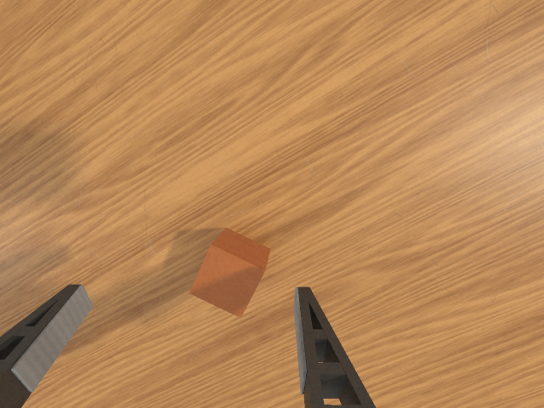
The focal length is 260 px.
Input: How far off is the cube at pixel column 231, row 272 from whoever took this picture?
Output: 5 inches.
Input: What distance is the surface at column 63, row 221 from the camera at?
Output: 6 inches.
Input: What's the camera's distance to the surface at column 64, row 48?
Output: 5 inches.
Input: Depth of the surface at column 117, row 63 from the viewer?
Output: 5 inches.
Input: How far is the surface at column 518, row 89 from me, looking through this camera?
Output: 5 inches.
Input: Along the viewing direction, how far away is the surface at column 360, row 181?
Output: 5 inches.
